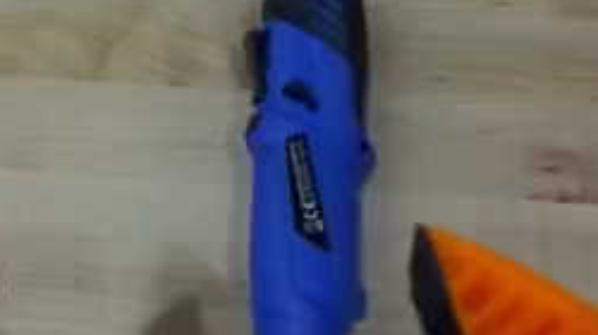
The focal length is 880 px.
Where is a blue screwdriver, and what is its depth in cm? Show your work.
Position in the image: (309, 44)
Edges: (255, 173), (370, 172)
Size in pixels = √((370 − 255)² + (173 − 172)²) = 115 px
Actual size ≈ 5.1 cm
Distance from the camera = focal length × actual size / size in pixels = 880 × 5.1 / 115 = 39.0 cm
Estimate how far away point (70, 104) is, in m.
0.425
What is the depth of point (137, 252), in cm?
40.8
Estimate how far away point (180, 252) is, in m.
0.407
